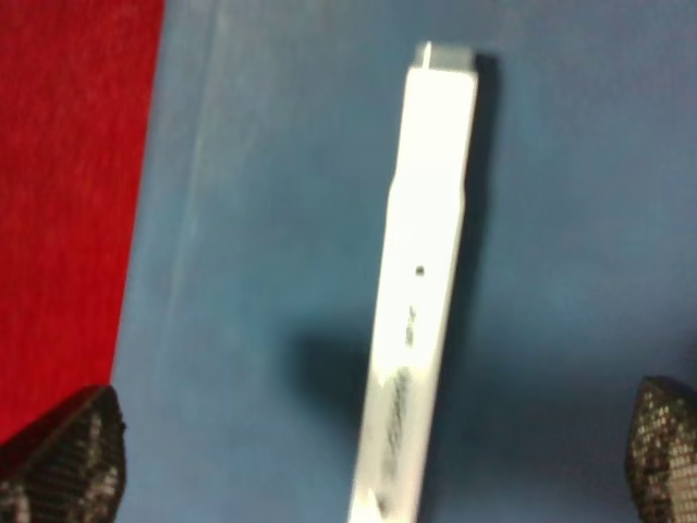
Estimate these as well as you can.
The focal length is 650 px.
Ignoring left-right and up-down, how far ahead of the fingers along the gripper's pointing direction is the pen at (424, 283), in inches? Depth-wise, along the approach, the pen at (424, 283) lies in front of the fingers by 1.2 inches.
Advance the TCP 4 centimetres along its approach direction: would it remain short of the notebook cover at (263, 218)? yes
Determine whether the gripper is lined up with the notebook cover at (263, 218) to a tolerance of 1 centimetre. no
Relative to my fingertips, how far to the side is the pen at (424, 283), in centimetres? With respect to the gripper tips, the lateral displacement of the pen at (424, 283) is 1.2 centimetres to the right.
